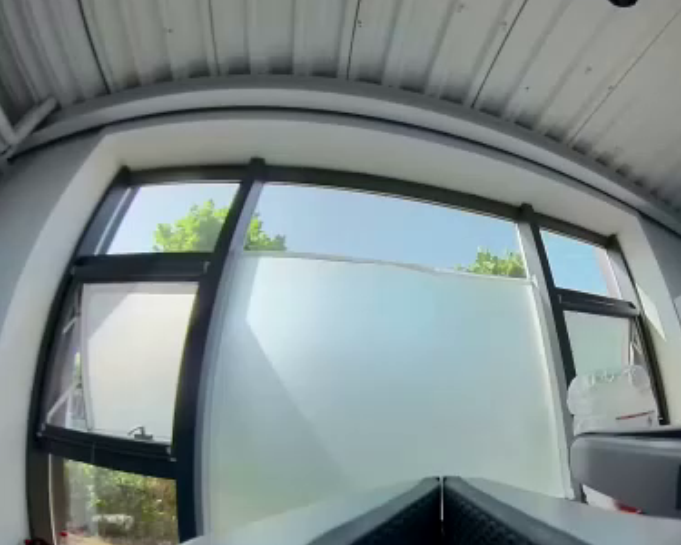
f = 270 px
### Which one is farther, camera-wise: the spot at pixel (476,264) or the spot at pixel (345,195)?
spot at pixel (345,195)

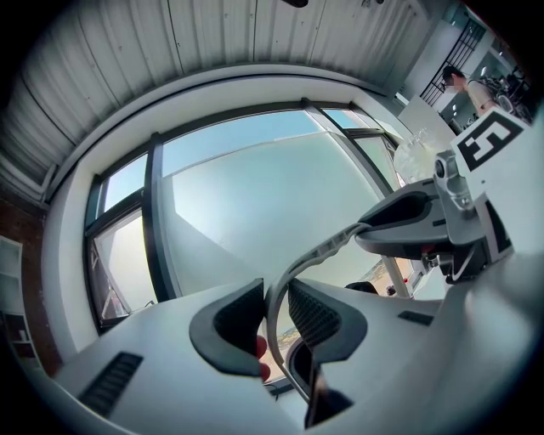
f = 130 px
### Which one is farther, camera-wise: the pale handle seen at (292,270) or the spot at pixel (255,272)?
spot at pixel (255,272)

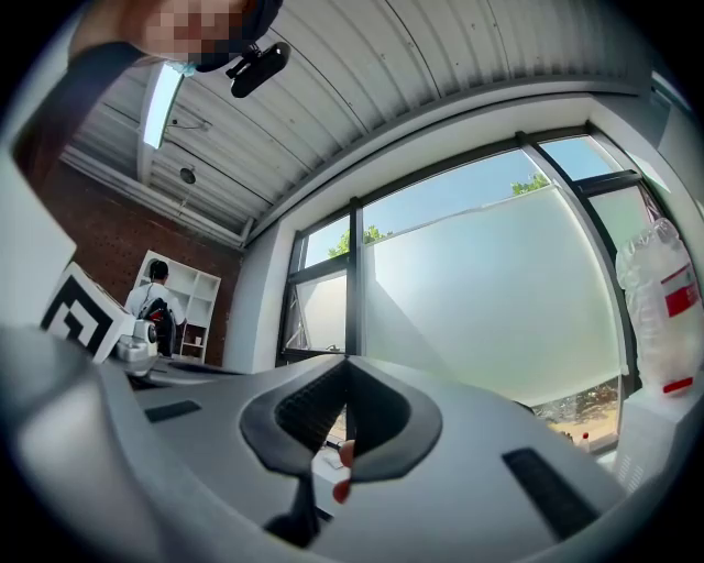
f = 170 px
### Which one is farther, camera-wise: the spot at pixel (326,313) or the spot at pixel (340,219)?
spot at pixel (340,219)

